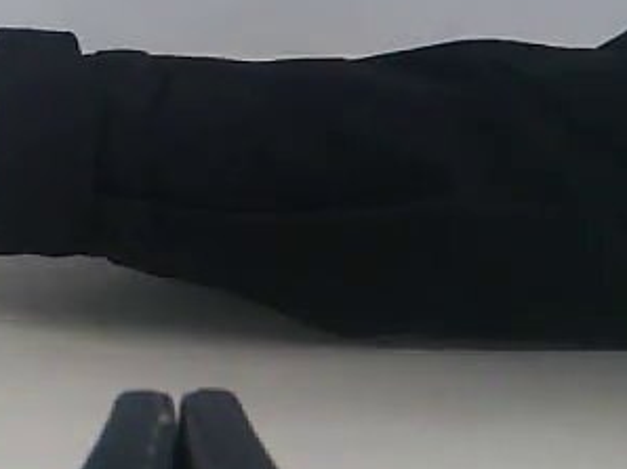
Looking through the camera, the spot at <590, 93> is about 37.8 cm away.
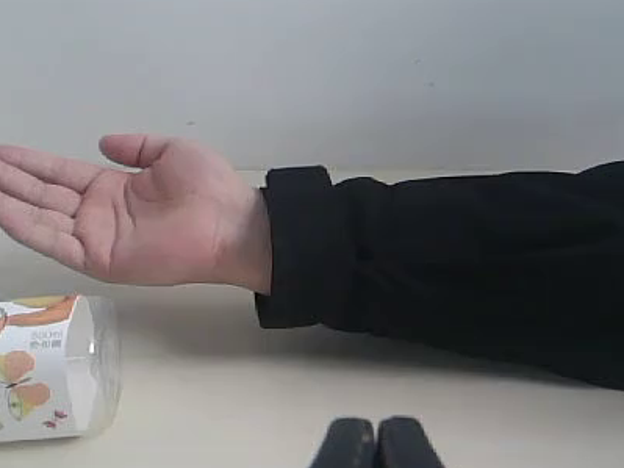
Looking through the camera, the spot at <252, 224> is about 39.0 cm away.
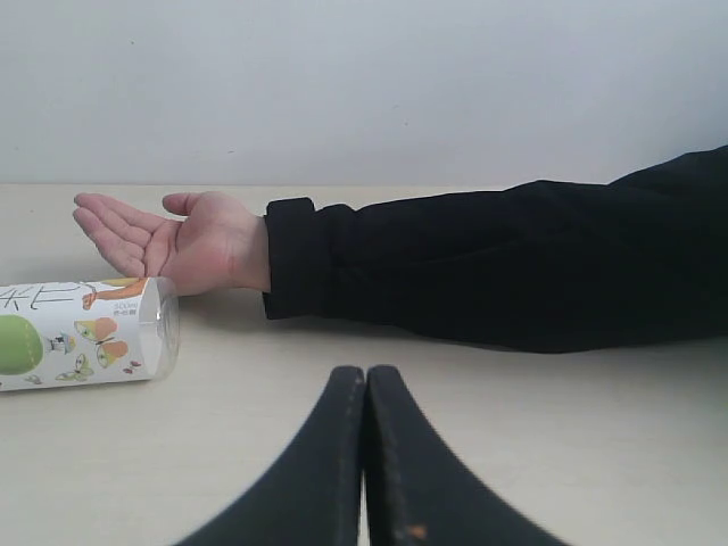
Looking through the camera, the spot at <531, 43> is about 60.3 cm away.
